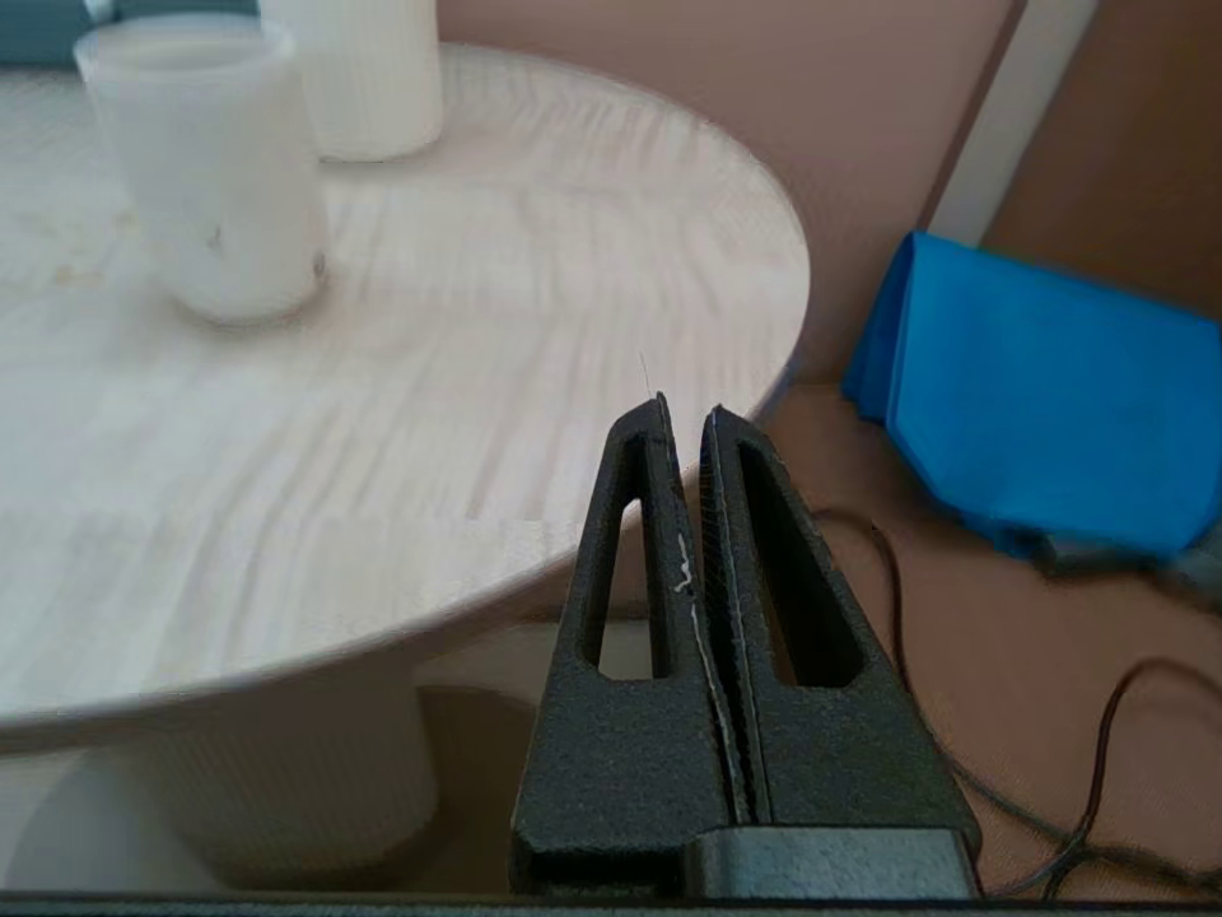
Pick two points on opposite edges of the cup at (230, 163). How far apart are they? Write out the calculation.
Physical size ≈ 6.8 cm
Edge pixels: (128, 185), (313, 147)
Size in pixels = √((313 - 128)² + (185 - 147)²) = 189 px
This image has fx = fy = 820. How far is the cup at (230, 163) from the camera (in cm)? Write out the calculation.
Depth = focal length · physical size / size in pixels = 820 · 6.8 / 189 = 29.5 cm
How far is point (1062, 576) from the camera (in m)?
0.665
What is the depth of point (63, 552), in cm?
24.9
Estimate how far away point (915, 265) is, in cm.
70.4
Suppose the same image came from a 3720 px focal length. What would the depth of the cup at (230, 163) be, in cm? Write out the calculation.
Depth = focal length · physical size / size in pixels = 3720 · 6.8 / 189 = 133.8 cm
